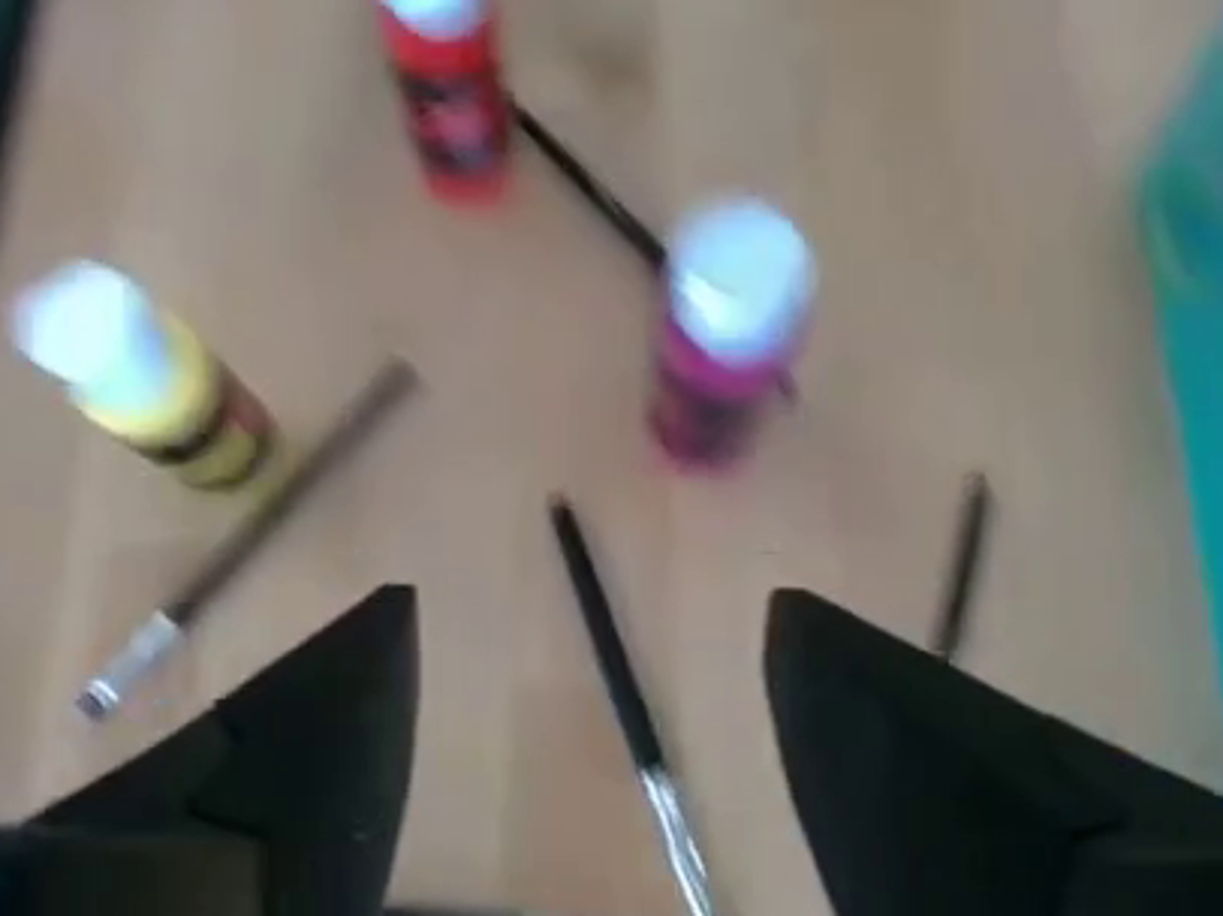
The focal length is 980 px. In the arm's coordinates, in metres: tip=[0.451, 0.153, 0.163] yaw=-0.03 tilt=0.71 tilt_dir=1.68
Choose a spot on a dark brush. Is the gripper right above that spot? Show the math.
Dark brush: pixel (628, 718)
Going straight down, the gripper lands at: (619, 737)
Error right in the picture ≈ 0.003 m
Error up in the picture ≈ 0.005 m
Picture right, in the arm's axes = (cos(yaw), sin(yaw)) = (cos(-0.03), sin(-0.03)) = (1.000, -0.030)
Picture up, in the arm's axes = (-sin(yaw), cos(yaw)) = (0.030, 1.000)
Move = error right × picture right + error up × picture up = 0.003 × (1.000, -0.030) + 0.005 × (0.030, 1.000) = (0.003, 0.005) m
Target = tip + move = (0.451, 0.153) + (0.003, 0.005) = (0.454, 0.158) m
Distance to move = √(0.003² + 0.005²) = 0.006 m
Lined up (within 0.02 m)? 0.006 < 0.02, so yes
